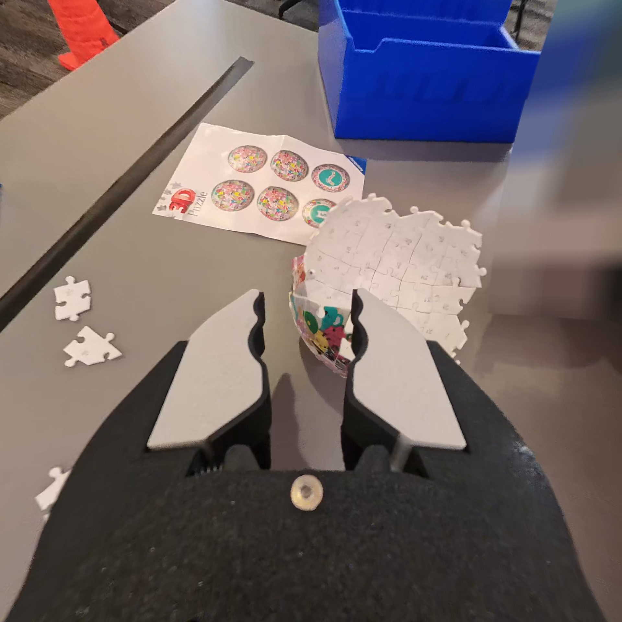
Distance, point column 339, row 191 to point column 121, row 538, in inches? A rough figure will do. 13 inches
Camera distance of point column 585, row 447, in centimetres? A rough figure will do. 22 centimetres
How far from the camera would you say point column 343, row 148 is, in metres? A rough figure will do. 0.33 metres
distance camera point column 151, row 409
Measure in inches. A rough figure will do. 3 inches
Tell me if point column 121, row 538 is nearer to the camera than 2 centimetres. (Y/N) N
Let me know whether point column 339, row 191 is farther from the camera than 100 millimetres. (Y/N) Y
